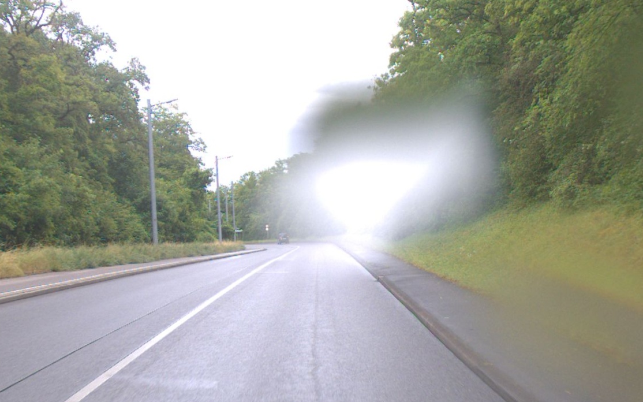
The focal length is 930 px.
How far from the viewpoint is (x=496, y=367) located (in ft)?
30.5

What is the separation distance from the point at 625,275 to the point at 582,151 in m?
13.1

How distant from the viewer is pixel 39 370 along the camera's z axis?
365 inches

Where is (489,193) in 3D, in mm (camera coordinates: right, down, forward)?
(8006, -331, 44990)

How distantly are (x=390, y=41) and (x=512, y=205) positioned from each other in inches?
1021

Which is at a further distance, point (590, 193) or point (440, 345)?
point (590, 193)

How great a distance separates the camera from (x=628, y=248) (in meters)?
19.1

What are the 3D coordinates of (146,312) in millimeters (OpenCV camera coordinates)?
(-2993, 1815, 15788)

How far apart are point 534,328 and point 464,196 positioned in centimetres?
3431

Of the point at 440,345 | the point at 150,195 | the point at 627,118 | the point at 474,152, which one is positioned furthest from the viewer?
the point at 150,195

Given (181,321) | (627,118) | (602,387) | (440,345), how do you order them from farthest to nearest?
(627,118)
(181,321)
(440,345)
(602,387)

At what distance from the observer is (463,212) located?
48.1 meters

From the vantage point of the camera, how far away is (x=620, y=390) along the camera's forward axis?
766 cm

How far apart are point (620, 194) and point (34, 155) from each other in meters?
26.6

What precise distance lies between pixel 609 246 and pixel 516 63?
15.9 m

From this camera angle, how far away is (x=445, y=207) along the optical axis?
50.1 m

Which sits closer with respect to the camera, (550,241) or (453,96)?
(550,241)

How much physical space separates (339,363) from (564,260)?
1255 centimetres

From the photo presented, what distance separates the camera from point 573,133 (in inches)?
1311

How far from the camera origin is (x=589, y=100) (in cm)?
2783

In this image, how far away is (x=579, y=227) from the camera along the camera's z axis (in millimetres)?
24826

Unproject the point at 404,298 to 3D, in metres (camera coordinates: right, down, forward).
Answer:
(1.56, 1.76, 17.58)
